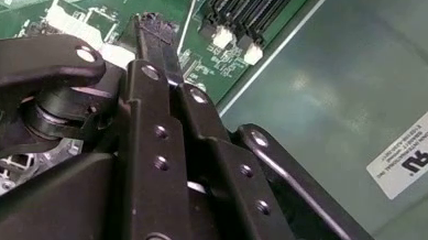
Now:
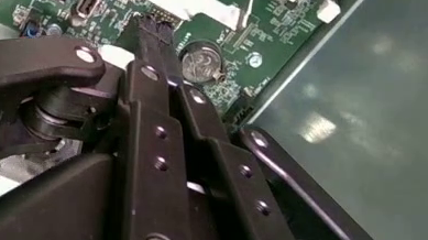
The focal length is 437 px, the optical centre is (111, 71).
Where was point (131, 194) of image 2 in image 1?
on the gripper
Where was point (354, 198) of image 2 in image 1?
hidden
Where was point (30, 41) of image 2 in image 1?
on the gripper
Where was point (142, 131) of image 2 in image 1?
on the gripper
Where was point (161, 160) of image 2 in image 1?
on the gripper
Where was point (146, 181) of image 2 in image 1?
on the gripper
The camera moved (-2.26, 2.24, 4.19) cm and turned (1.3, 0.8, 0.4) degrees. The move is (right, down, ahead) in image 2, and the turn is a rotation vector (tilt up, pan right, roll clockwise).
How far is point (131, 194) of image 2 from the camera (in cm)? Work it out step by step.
Same point in image 1: it moves with the camera, so can't triangulate
Depth ≈ 7.3 cm
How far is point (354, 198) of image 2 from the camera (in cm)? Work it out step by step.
Same point in image 1: hidden, so can't triangulate
Depth ≈ 15.7 cm
